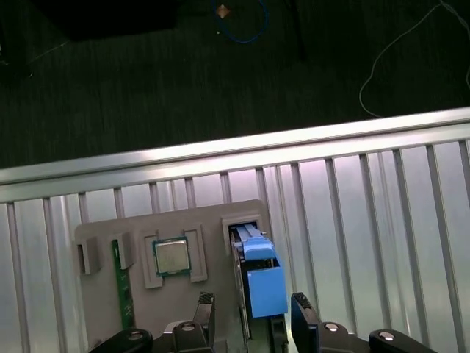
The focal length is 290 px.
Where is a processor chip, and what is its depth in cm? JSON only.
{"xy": [172, 257], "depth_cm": 29.6}
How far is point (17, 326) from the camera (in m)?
0.31
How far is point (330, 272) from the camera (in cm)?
32.0
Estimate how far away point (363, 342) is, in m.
0.10
